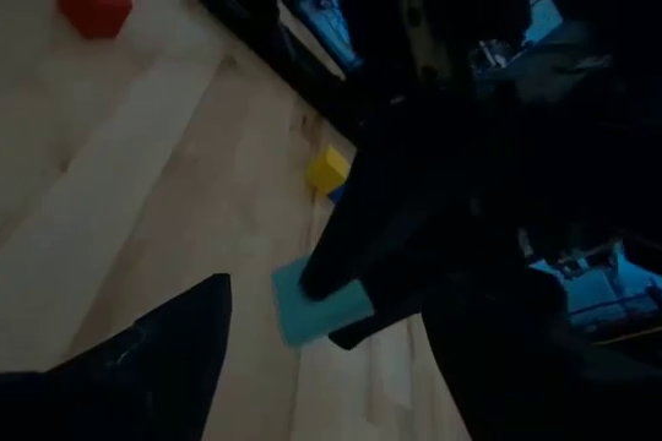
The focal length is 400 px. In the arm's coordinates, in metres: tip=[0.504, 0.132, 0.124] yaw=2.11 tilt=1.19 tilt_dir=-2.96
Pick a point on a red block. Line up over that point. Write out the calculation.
Red block: at (91, 18)
Spot straight below the gripper: (125, 401)
Gap right in the image ~ -0.099 m
Gap up in the image ~ 0.232 m
Image right, in the arm's axes = (cos(yaw), sin(yaw)) = (cos(2.11), sin(2.11)) = (-0.513, 0.858)
Image up, in the arm's axes = (-sin(yaw), cos(yaw)) = (-0.858, -0.513)
Move = gap right * image right + gap up * image up = -0.099 * (-0.513, 0.858) + 0.232 * (-0.858, -0.513) = (-0.148, -0.204) m
New position = tip + move = (0.504, 0.132) + (-0.148, -0.204) = (0.356, -0.072) m
Length of the move = sqrt((-0.148)**2 + (-0.204)**2) = 0.252 m
Lined up before moving (within 0.02 m)? 0.252 >= 0.02, so no
